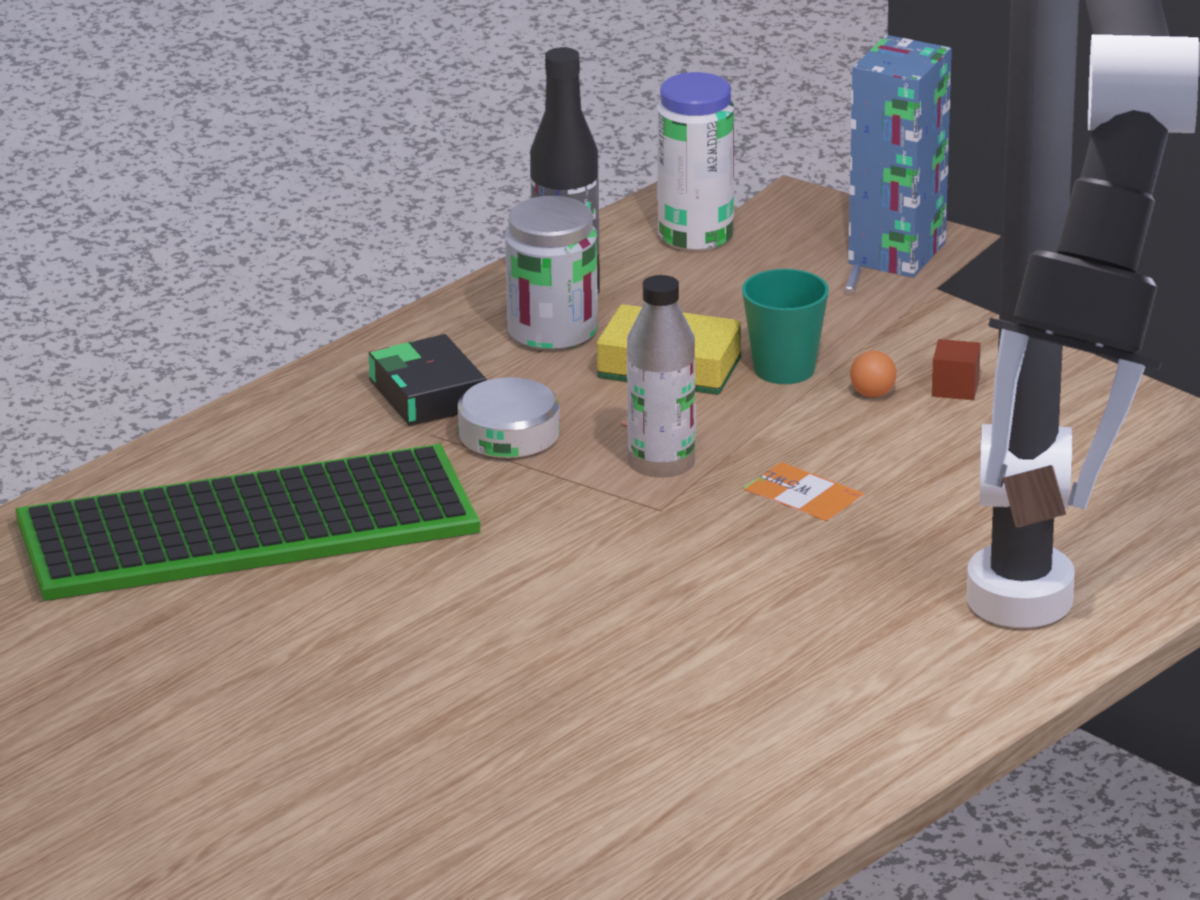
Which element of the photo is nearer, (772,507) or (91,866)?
(91,866)

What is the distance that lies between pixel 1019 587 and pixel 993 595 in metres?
0.021

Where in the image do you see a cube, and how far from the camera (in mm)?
[956, 369], 3810 mm

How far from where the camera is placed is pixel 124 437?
201.12 inches

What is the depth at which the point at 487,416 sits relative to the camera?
3735 millimetres

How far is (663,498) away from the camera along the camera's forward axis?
12.093ft

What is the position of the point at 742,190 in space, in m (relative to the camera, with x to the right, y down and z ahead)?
(0.178, -0.325, 5.622)

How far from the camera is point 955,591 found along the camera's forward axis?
3560mm

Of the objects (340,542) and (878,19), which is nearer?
(340,542)

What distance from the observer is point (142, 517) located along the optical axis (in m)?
3.639

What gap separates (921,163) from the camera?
3963mm

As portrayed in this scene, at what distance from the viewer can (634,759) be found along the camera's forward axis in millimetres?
3362

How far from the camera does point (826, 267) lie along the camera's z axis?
403.0cm

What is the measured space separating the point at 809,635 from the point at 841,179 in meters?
2.197

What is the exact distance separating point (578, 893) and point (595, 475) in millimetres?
584

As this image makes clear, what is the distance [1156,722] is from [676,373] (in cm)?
101.9

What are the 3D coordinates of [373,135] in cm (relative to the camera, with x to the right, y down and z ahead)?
(-29.1, -40.4, 576.8)

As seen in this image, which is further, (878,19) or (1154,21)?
(878,19)

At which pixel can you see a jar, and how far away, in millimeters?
[551, 273], 3857 millimeters
